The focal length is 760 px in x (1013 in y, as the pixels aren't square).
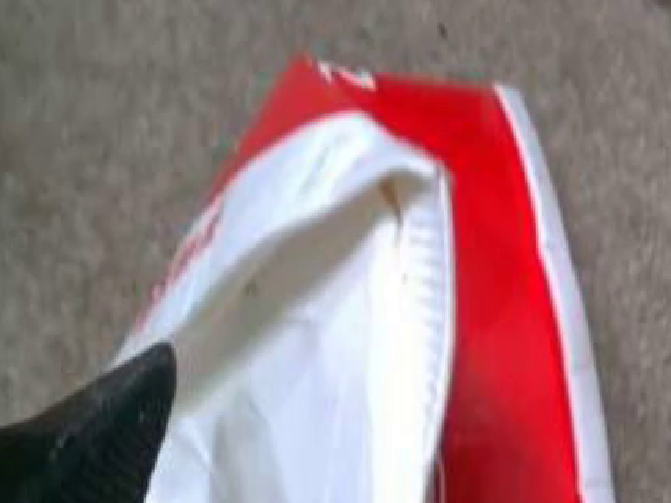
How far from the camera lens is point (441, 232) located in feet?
0.391

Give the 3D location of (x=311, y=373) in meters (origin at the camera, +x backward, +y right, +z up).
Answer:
(-0.126, -0.004, -0.015)

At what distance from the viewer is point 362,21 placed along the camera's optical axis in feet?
0.703

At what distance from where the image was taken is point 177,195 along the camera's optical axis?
7.81 inches

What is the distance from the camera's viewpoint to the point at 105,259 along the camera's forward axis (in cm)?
19.3

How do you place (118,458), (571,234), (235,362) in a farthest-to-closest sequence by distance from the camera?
1. (571,234)
2. (235,362)
3. (118,458)

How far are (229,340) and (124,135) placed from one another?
0.091 metres

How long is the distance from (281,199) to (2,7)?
14.0cm

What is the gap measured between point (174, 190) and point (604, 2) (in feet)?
0.394

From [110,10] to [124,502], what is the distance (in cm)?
14.6

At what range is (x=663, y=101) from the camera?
0.190m

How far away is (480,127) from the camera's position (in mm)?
180

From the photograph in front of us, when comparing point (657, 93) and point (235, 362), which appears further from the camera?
point (657, 93)

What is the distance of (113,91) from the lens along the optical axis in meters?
0.214

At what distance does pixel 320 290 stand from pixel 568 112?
0.095m

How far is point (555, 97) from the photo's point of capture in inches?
7.67

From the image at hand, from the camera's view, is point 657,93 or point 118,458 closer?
point 118,458

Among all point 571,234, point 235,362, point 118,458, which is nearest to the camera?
point 118,458

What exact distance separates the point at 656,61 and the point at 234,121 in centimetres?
11.1

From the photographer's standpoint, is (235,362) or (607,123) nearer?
(235,362)

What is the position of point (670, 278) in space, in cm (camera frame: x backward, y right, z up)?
(-17.1, 7.8, -0.4)

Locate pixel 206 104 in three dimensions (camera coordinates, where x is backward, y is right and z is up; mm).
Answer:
(-209, -33, 28)

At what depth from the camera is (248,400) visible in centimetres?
12.8
